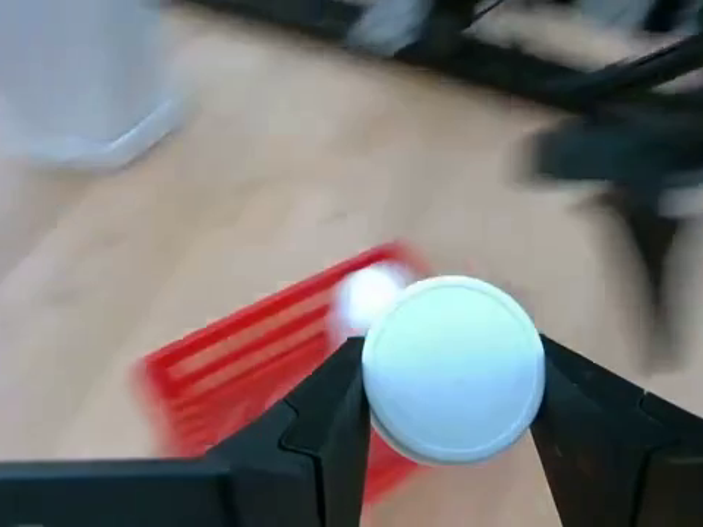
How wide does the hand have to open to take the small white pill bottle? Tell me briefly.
Somewhere near 35 millimetres.
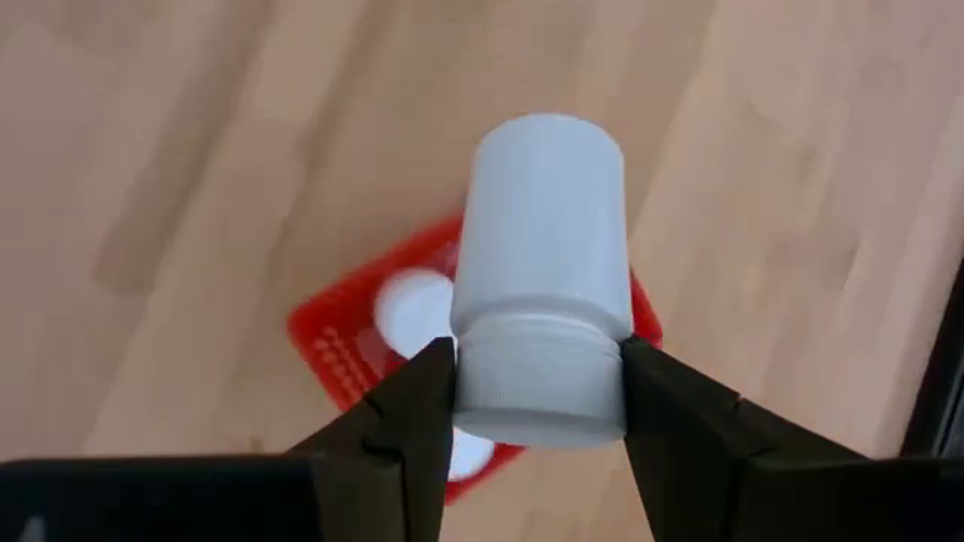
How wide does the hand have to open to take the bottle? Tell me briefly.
Somewhere near 36 millimetres.
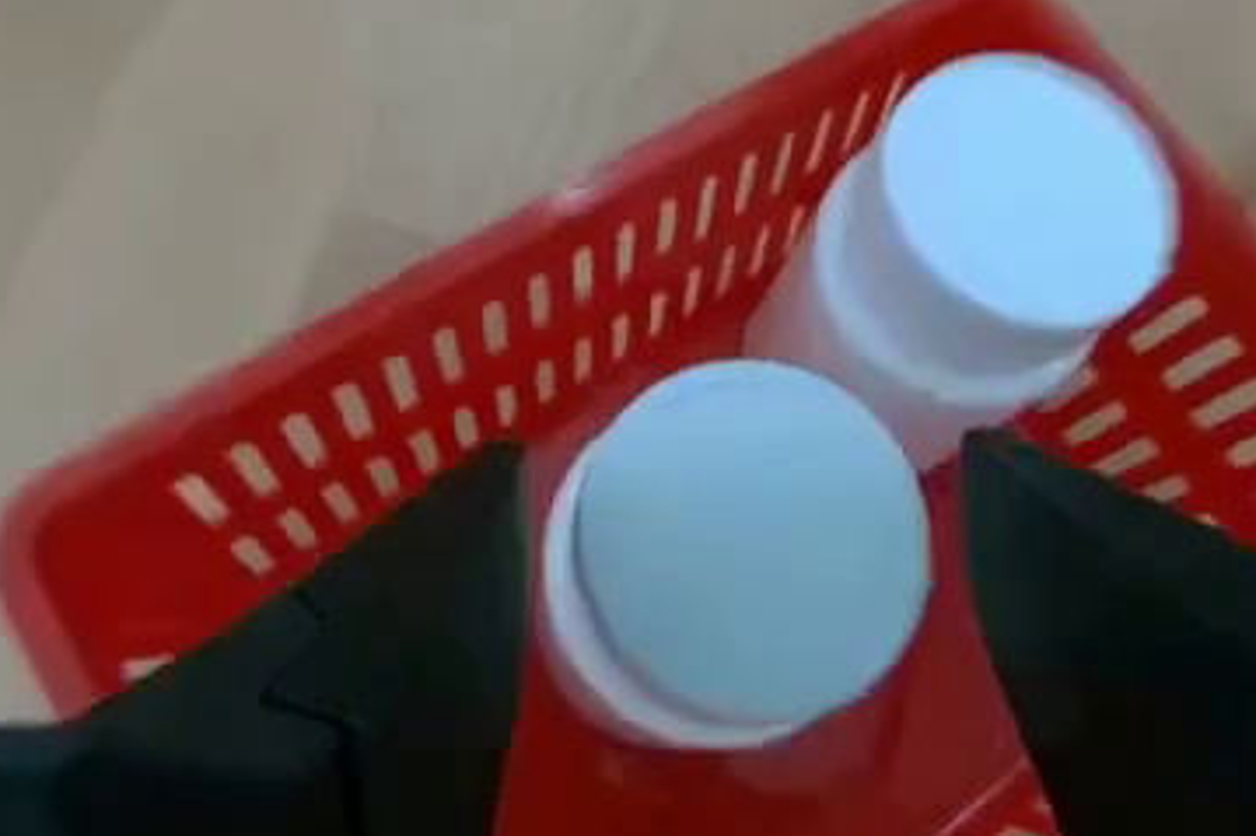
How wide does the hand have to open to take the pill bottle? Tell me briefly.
Somewhere near 35 millimetres.
